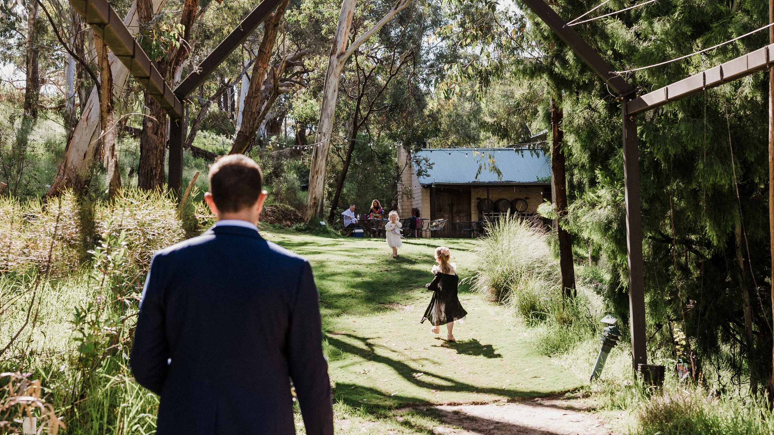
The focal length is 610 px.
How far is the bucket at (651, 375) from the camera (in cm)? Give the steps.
Endpoints: (637, 370), (664, 370)
Physical span ~ 25.2 cm
Apparent span = 664 - 637 = 27 px
Distance = focal length * physical span / apparent span = 610 * 25.2 / 27 = 569.3 cm
